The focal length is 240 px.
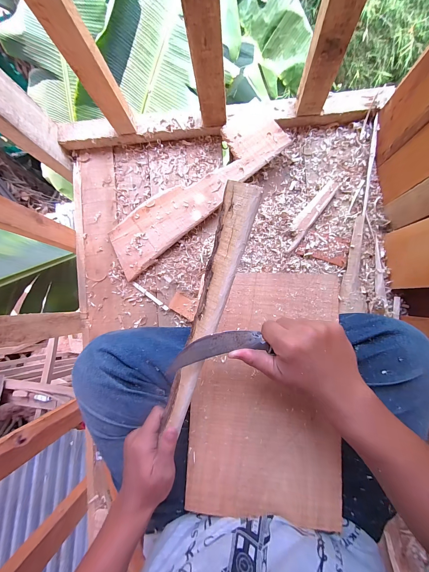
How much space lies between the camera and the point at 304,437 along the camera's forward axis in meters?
0.32

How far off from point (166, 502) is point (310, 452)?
0.24m

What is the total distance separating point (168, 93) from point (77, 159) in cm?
78.7

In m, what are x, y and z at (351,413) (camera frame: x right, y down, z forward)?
(0.136, 0.127, 0.238)

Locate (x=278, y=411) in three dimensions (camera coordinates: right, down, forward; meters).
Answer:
(0.087, 0.170, 0.324)

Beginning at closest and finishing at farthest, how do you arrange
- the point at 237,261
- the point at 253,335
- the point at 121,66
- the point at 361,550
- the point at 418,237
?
the point at 237,261 → the point at 253,335 → the point at 361,550 → the point at 418,237 → the point at 121,66

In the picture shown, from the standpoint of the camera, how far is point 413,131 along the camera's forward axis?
416 mm

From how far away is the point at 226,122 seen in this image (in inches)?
20.52

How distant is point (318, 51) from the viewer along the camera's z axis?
38.6 cm

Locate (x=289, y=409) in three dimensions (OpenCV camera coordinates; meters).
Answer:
(0.101, 0.166, 0.322)

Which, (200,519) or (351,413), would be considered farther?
(200,519)

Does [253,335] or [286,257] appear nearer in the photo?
[253,335]

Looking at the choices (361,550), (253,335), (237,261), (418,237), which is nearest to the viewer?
(237,261)

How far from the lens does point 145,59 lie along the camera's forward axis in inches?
41.44

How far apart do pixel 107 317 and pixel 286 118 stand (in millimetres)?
609

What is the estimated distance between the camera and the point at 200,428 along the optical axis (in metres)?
0.33

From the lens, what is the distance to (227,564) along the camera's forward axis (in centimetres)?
24.1

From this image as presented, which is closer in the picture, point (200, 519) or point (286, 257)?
point (200, 519)

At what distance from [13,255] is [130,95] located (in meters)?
0.89

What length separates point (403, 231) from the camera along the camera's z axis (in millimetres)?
456

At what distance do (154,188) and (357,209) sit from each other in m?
0.46

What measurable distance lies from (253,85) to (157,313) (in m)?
1.93

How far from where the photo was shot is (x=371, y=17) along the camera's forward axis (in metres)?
1.66
